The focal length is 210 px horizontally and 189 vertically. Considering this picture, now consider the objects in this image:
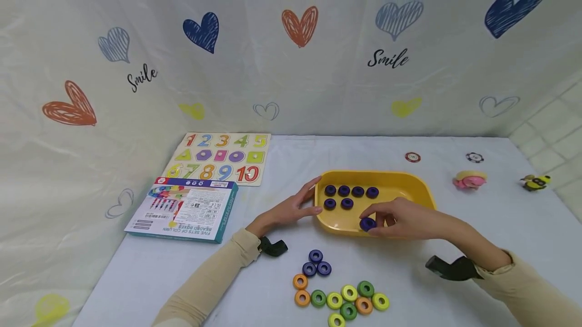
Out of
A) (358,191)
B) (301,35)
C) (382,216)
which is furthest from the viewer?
(358,191)

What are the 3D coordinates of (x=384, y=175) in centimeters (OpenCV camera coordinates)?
(23.4, 3.2, 50.0)

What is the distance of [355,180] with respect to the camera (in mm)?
532

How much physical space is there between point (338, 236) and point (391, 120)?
0.421 m

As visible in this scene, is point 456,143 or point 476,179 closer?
point 476,179

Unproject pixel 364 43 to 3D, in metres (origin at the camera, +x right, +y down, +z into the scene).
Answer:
(0.175, -0.291, 0.468)

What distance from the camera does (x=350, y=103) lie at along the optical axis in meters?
0.605

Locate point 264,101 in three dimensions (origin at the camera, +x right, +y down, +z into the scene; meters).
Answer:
(-0.056, -0.198, 0.612)

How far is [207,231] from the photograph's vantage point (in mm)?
473

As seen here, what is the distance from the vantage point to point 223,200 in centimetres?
52.5

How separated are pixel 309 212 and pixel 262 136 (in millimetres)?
361

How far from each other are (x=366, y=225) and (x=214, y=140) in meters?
0.540

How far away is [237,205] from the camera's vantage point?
1.804 ft

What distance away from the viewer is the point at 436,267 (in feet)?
1.098

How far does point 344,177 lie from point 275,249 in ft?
0.807

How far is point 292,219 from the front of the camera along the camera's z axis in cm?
44.7

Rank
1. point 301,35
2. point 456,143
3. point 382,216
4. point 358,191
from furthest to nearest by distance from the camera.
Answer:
1. point 456,143
2. point 358,191
3. point 301,35
4. point 382,216

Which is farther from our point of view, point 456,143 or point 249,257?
point 456,143

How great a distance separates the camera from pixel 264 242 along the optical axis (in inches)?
17.28

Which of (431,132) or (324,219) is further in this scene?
(431,132)

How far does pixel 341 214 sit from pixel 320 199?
0.063 meters

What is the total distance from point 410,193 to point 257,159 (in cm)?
40.9

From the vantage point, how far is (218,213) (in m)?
0.501
